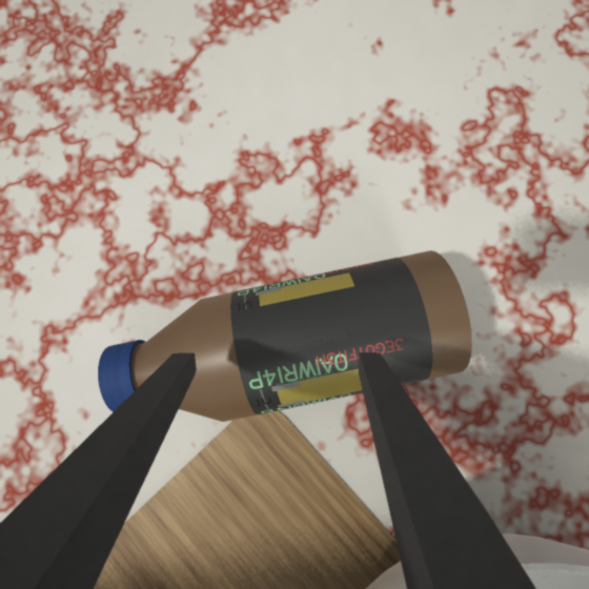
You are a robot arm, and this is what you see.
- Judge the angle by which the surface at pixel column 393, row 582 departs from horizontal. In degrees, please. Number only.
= 82
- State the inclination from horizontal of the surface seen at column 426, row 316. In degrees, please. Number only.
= 3
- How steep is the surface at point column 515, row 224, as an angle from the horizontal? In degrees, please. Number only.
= 0
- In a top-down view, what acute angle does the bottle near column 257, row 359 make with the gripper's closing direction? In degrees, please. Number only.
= 12
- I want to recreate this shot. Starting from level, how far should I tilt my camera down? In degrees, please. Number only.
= 81
